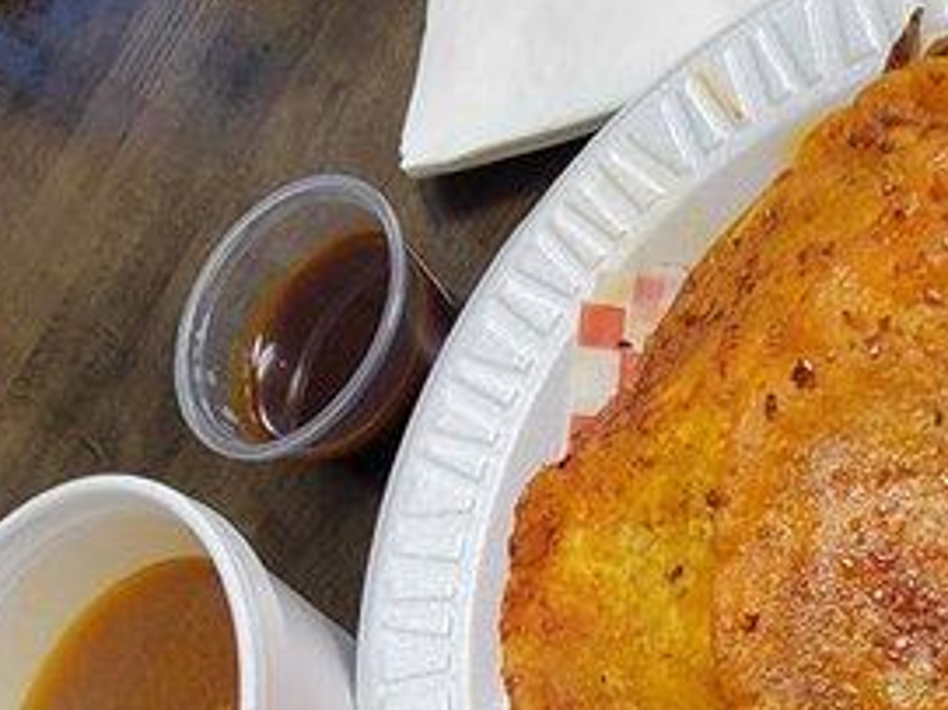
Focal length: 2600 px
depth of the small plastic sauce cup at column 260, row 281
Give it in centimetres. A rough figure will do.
Roughly 48 centimeters.
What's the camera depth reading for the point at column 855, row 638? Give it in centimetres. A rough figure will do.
40 centimeters.
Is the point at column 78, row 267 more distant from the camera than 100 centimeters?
no
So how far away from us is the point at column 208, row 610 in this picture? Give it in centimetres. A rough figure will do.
43 centimeters.
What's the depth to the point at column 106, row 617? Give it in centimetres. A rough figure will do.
Roughly 44 centimeters from the viewpoint.
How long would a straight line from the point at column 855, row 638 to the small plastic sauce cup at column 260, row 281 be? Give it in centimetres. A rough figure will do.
My estimate is 15 centimeters.
